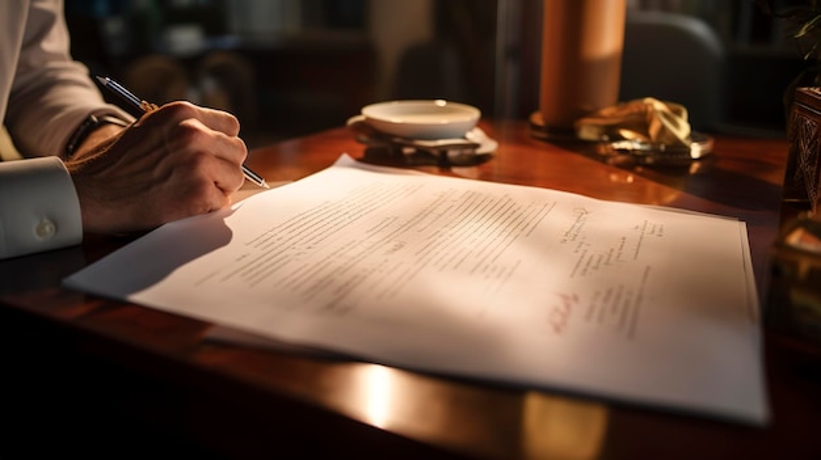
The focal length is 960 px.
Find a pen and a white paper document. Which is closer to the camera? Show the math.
Pen: pixel (154, 106), depth ≈ 62.4 cm
White paper document: pixel (470, 282), depth ≈ 47.8 cm
Comparison: 47.8 < 62.4
Closer to the camera: white paper document
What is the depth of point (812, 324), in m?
0.434
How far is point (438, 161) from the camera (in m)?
0.750
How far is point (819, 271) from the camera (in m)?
0.430
